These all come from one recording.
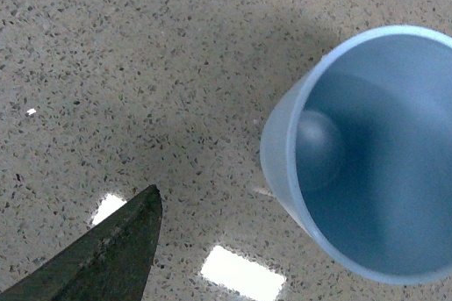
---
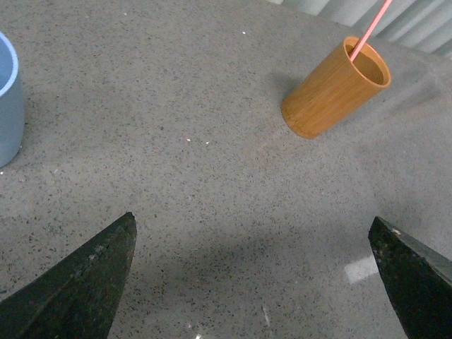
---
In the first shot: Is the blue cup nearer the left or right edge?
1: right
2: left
1

